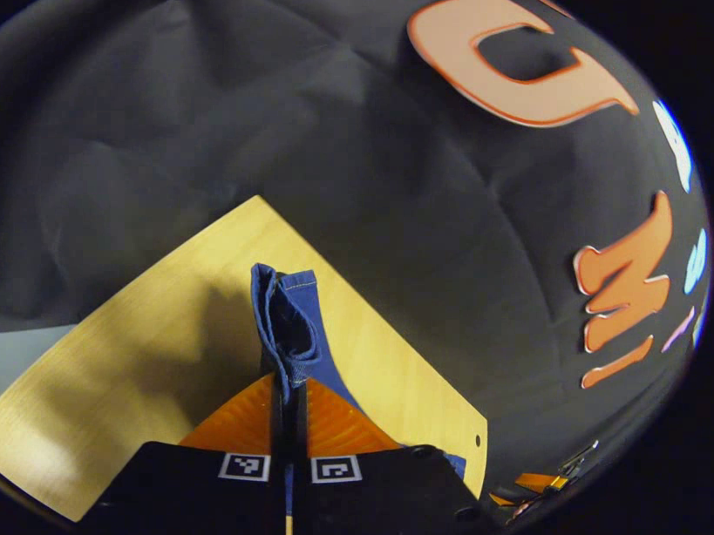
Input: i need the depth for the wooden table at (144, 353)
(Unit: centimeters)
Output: 22.5 cm
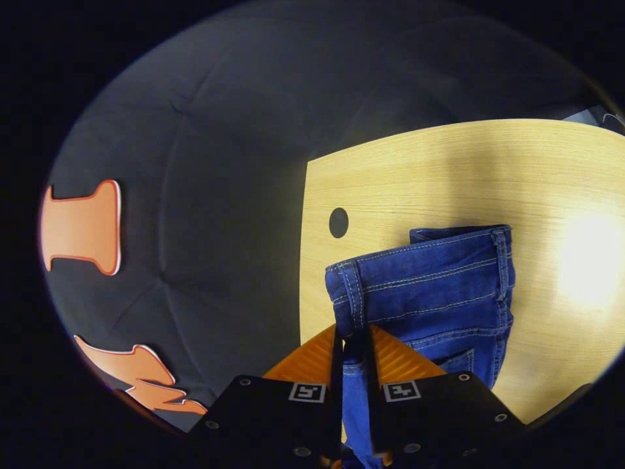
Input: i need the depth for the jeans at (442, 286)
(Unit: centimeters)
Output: 13.8 cm
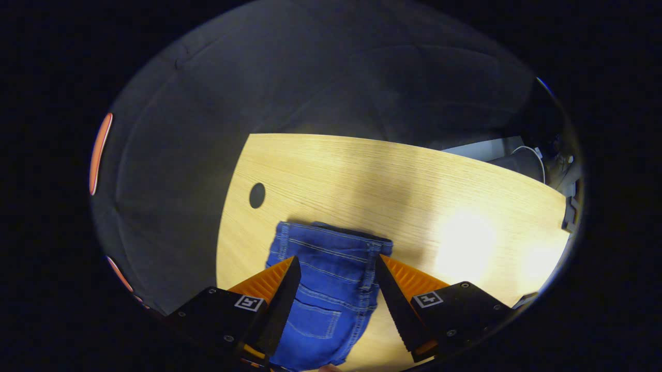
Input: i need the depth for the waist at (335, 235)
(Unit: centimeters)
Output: 19.9 cm
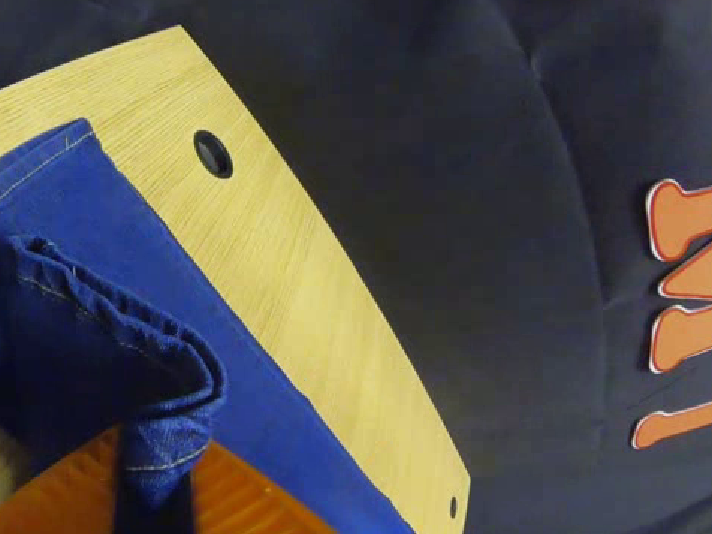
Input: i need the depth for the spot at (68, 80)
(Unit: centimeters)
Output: 30.1 cm
